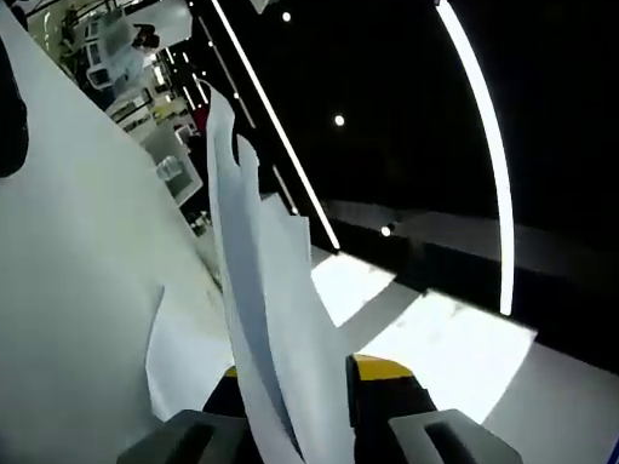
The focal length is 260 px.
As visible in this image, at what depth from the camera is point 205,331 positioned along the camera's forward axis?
0.314 metres

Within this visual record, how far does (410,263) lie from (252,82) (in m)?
4.325

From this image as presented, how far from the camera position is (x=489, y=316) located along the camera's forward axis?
2.410m

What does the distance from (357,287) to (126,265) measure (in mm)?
4194

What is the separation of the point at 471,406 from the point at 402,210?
2478mm

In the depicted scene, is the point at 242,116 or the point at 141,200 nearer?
the point at 141,200

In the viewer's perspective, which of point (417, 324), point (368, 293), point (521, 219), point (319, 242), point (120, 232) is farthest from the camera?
point (319, 242)

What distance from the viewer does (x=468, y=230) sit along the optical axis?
2.382 metres

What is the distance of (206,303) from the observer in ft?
1.431

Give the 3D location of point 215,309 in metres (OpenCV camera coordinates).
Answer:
(-0.191, 0.156, 0.475)

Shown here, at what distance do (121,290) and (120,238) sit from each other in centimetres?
8.2

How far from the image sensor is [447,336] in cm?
253.0

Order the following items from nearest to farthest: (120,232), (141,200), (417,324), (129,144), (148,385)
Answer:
(148,385) < (120,232) < (141,200) < (129,144) < (417,324)

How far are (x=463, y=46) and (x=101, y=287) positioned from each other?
1.894m

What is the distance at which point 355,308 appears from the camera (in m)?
3.714

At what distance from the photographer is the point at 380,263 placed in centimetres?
435.9

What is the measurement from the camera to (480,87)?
3.855ft

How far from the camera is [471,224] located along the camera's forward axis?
7.562 feet

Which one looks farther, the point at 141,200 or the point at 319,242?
the point at 319,242

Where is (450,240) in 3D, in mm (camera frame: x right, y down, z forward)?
(1656, 96, 2693)

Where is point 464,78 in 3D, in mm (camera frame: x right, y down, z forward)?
(1271, -1279, 1537)

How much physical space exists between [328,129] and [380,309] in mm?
2696

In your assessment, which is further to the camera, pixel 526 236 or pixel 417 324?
pixel 417 324
